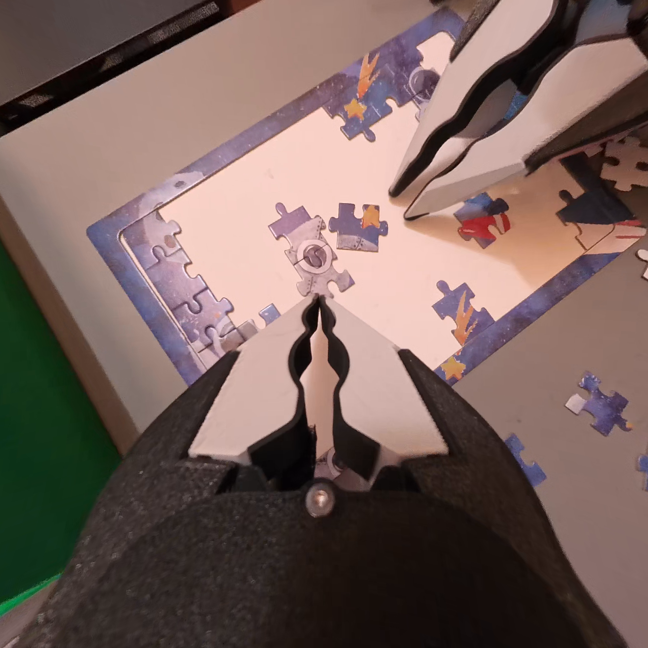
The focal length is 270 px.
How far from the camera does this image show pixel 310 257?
0.18m

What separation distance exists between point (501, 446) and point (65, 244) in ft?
0.81

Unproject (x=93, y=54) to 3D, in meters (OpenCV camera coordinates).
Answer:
(-0.160, -0.187, 0.188)

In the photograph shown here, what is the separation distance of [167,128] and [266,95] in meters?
0.07

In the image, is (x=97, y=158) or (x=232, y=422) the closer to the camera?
(x=232, y=422)

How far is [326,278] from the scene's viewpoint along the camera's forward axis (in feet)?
0.57

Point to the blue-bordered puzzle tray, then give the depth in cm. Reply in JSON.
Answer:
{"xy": [115, 245], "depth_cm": 17.4}

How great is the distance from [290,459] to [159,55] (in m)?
0.27

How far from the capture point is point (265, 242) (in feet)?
0.58

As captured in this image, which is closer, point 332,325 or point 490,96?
point 332,325

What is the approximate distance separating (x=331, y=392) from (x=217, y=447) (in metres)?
0.11

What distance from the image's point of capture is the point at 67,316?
168mm

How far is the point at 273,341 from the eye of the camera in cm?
10.0

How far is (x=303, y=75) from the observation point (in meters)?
0.19

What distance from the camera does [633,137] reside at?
190mm

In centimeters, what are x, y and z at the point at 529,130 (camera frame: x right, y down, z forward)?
(9.0, -8.4, 11.9)

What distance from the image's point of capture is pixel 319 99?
189 mm

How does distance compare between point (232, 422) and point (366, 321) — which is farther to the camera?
point (366, 321)
